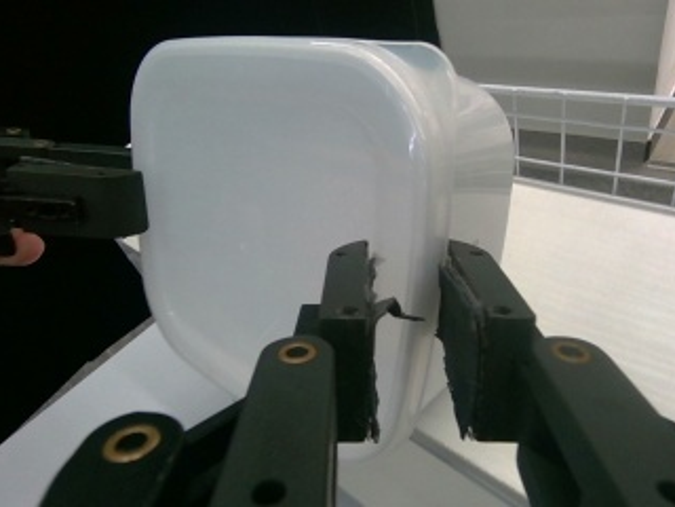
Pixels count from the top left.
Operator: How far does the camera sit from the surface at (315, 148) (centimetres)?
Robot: About 12.9 cm
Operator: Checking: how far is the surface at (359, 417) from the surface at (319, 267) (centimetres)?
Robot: About 7.4 cm
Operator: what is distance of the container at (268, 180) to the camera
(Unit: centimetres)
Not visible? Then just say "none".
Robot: About 15.1 cm
